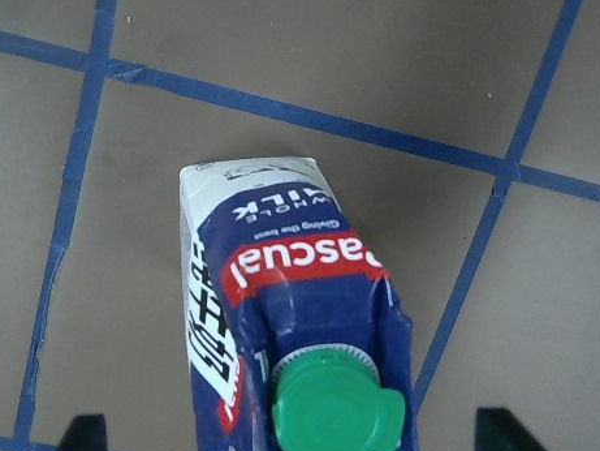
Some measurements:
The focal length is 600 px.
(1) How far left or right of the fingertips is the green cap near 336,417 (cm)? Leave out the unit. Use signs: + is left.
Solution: -1.2
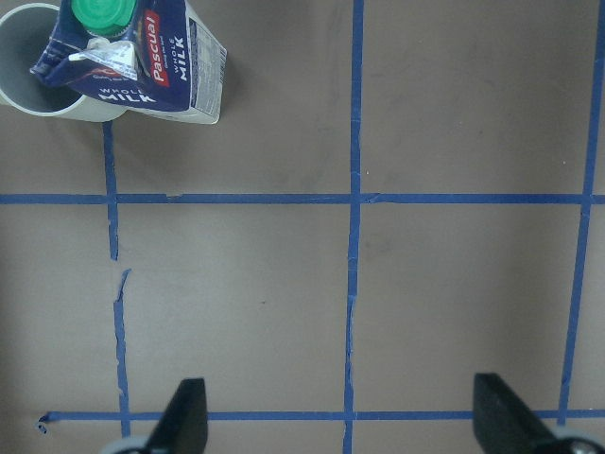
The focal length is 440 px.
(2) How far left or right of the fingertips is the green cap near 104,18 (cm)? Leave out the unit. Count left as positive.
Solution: 11.7
